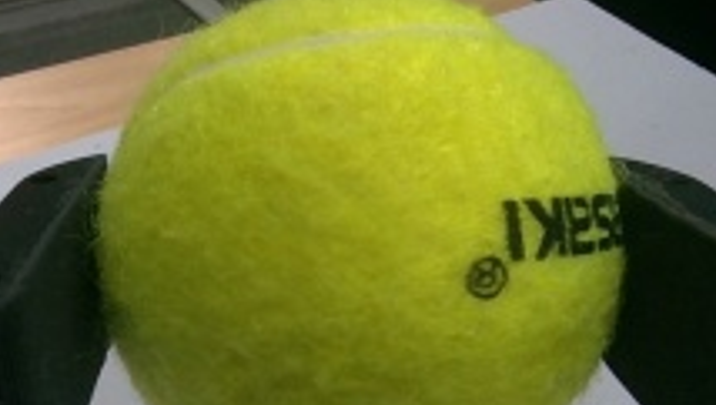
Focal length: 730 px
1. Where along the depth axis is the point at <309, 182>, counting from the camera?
7.9 cm
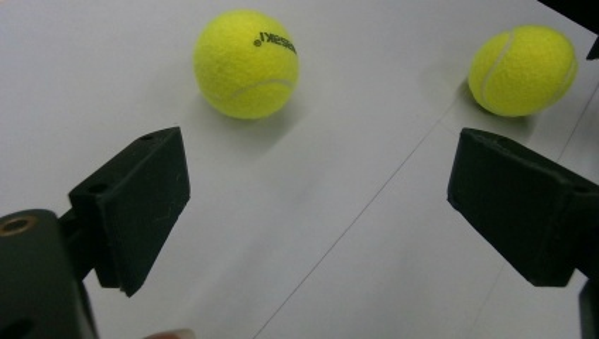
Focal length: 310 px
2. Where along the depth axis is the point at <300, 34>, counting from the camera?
26.4 cm
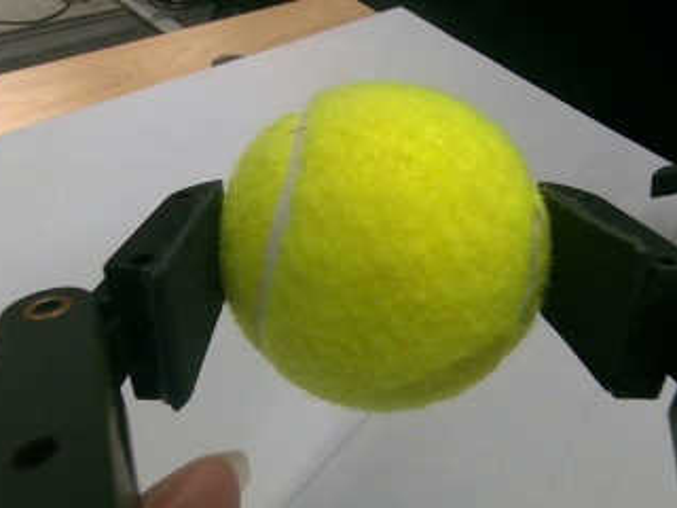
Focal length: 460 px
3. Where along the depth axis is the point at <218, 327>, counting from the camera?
25.2 cm
